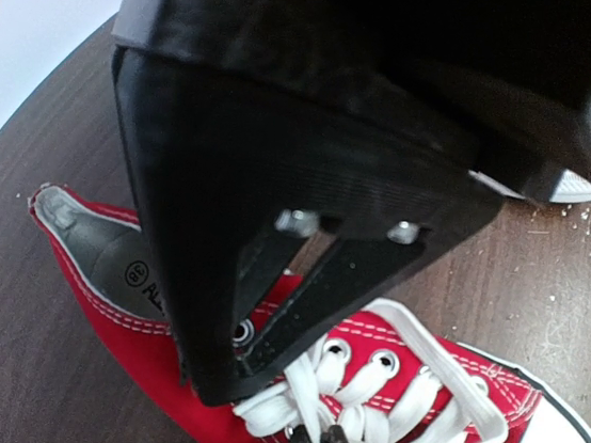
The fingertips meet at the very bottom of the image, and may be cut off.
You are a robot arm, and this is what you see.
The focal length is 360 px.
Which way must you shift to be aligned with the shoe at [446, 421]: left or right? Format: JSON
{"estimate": "right"}
